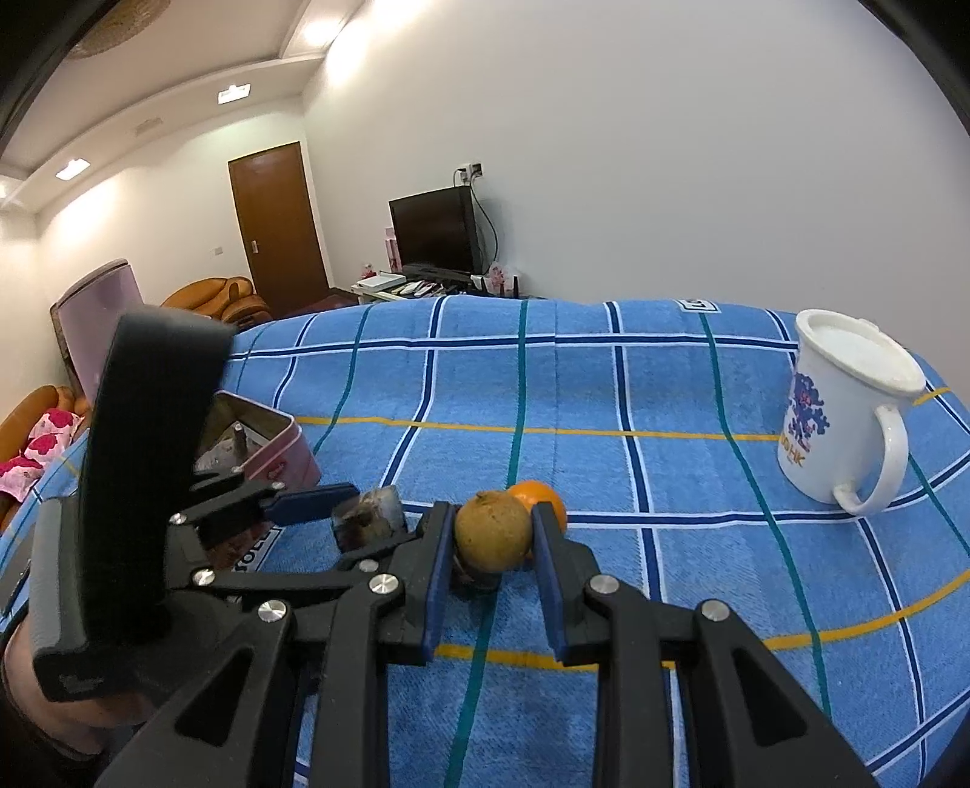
Prompt: Width of the brownish-yellow fruit at pixel x=493, y=526 greater than 4 centimetres?
Response: no

Prompt: Depth of the brownish-yellow fruit at pixel x=493, y=526 from the viewer? Answer in centimetres.
Response: roughly 10.5 centimetres

